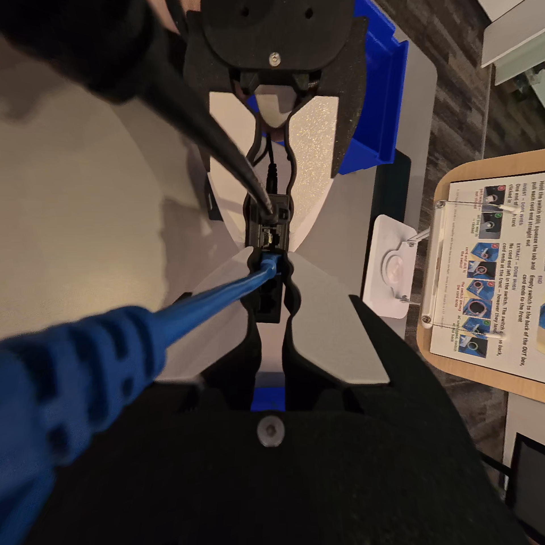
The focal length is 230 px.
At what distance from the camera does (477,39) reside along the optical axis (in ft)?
7.39

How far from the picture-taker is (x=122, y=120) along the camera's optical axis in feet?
0.92

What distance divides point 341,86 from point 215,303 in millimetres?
131

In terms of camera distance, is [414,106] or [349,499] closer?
[349,499]

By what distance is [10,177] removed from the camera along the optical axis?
0.24 metres

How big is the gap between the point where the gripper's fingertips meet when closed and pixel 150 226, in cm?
23.1

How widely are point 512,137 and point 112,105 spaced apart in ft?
13.68

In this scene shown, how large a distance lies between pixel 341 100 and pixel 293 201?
5.7 centimetres

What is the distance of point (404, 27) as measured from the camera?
1692 mm

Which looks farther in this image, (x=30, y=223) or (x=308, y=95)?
(x=30, y=223)

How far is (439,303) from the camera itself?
368 millimetres

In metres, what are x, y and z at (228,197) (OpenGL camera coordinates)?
(-0.028, 0.047, -0.143)

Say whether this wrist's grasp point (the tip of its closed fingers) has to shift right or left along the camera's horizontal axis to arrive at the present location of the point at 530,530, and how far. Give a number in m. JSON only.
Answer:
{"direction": "right", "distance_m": 0.719}

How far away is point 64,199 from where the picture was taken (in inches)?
10.19

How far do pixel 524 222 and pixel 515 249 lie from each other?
0.04 metres

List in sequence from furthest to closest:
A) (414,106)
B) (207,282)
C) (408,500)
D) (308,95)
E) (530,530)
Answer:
(530,530) > (414,106) > (308,95) > (207,282) > (408,500)

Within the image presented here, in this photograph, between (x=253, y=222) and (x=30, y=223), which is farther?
(x=30, y=223)

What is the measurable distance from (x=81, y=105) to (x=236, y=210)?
27.5 cm

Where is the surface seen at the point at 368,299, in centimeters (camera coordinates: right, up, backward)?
(21.0, -5.9, -50.1)

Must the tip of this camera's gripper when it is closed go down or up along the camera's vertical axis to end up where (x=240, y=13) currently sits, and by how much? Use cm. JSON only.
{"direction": "up", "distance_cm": 11.4}

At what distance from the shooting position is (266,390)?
37.7 cm

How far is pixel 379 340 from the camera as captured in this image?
0.07 m

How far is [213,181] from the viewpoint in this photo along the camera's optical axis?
0.14 m

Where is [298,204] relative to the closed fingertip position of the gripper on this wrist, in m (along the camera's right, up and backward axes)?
(0.017, 0.032, -0.001)

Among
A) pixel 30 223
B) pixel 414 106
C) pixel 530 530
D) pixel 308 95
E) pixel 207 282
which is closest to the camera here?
pixel 207 282

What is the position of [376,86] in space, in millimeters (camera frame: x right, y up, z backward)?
(190, 340, -417)

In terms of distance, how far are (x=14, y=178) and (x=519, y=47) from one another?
3986mm
